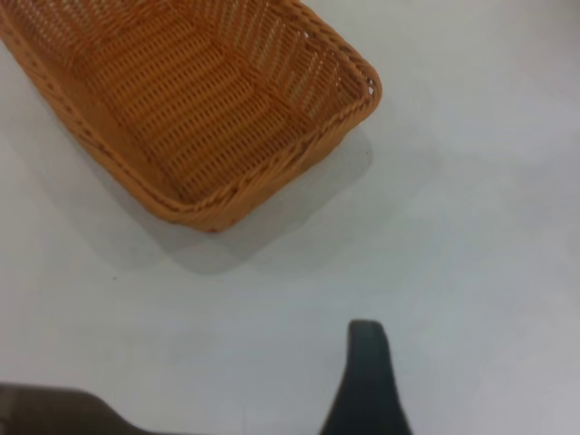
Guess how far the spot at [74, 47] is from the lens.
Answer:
Depth: 0.506 m.
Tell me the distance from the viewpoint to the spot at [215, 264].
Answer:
Somewhere near 0.443 m.
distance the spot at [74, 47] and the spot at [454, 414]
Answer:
Around 0.444 m.
